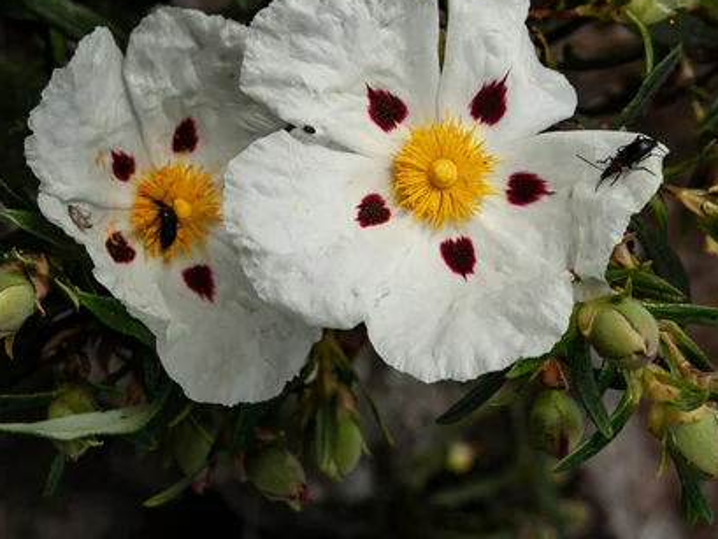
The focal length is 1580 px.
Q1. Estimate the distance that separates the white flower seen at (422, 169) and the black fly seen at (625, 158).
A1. approx. 0.040 m

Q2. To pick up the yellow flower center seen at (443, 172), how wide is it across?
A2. approx. 0.018 m

